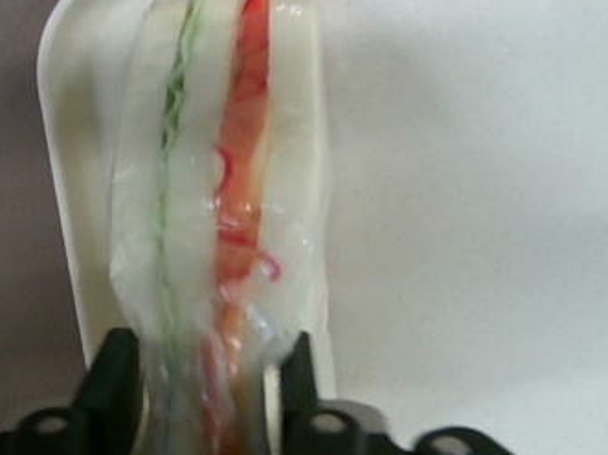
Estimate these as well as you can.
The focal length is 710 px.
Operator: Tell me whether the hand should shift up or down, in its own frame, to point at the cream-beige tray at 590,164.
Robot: It's up.
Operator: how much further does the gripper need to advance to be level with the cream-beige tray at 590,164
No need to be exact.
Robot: Around 0.04 metres to go.
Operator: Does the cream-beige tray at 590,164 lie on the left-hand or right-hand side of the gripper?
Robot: Looks like right.
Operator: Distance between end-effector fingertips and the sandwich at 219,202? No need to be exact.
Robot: It's 0.04 metres.
